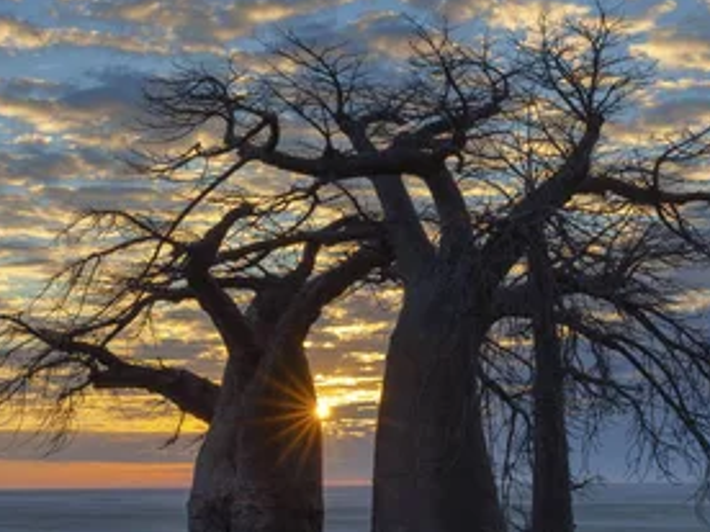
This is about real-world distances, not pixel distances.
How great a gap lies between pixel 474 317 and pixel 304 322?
353 centimetres

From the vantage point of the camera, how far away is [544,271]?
43.9 ft

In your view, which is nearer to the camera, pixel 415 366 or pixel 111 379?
pixel 415 366

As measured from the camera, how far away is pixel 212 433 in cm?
1823

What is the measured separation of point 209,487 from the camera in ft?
58.9

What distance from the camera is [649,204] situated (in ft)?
49.6

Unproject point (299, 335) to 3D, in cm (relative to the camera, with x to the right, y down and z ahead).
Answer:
(-70, 89, 1773)

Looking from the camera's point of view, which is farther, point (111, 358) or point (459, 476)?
point (111, 358)

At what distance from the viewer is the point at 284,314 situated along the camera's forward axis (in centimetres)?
1788

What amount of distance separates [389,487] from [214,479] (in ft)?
10.3

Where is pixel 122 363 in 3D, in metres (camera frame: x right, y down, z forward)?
(-3.12, 1.32, 18.86)

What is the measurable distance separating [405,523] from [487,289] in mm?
2947

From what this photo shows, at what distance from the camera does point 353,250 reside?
17.4 m

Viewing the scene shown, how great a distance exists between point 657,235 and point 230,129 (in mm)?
4843

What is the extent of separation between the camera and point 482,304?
1457cm

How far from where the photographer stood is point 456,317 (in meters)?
14.9

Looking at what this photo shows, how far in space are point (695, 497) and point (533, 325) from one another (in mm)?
2433

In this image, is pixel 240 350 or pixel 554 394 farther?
pixel 240 350

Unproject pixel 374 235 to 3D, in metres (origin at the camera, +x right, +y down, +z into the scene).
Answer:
(0.24, -0.37, 16.72)

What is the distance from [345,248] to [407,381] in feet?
8.96

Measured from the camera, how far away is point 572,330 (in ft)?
45.3
